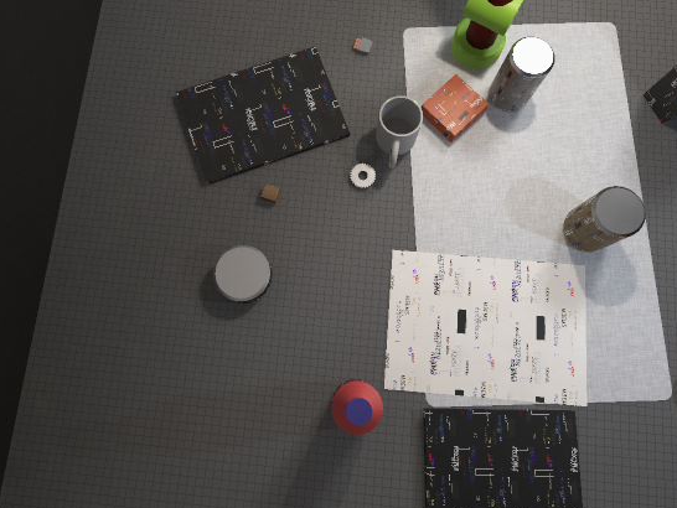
* **estimated depth of the bottle @ (356, 407):** 65 centimeters.
* **dist the bottle @ (356, 407) to the can @ (242, 274):** 29 centimeters.
* **point-to-point distance the surface at (435, 482)–the surface at (203, 15):** 83 centimeters.
* **the can @ (242, 274) distance from lens:** 85 centimeters.
* **the surface at (292, 362) depth from viewpoint:** 86 centimeters.
